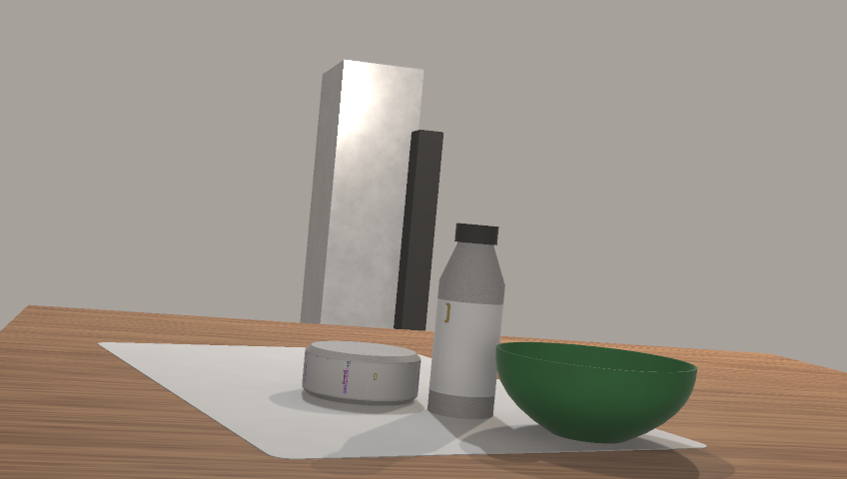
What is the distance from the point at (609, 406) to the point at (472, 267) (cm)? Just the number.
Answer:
14.1
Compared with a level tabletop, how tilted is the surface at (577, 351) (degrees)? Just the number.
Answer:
86
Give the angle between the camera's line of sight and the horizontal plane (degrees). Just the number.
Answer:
1
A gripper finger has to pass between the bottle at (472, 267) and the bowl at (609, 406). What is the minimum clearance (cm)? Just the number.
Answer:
0.5
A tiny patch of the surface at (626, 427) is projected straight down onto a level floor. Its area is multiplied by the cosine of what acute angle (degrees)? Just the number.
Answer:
40
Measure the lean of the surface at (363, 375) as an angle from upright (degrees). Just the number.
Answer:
0
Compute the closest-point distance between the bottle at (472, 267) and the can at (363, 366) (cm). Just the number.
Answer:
1.4
